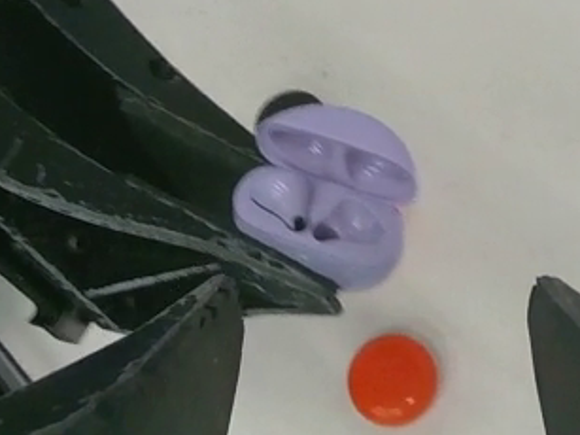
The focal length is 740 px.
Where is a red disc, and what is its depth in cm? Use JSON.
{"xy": [393, 371], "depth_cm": 39.4}
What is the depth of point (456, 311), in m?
0.421
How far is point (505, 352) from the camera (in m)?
0.406
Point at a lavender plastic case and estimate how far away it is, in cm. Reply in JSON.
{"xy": [339, 182], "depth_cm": 20.5}
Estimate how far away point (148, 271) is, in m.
0.221
